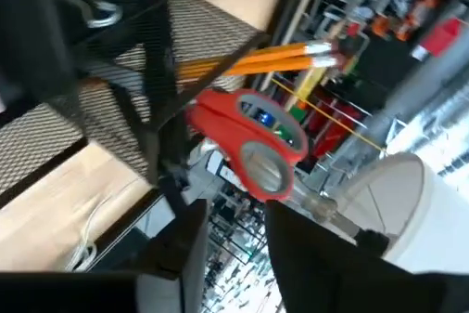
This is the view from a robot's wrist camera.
Input: Could you tell me whether the red-handled scissors would fit into a gap 14 centimeters wide?
Output: yes
Input: Let me know the depth of the red-handled scissors. In cm, please.
Output: 19.1 centimeters
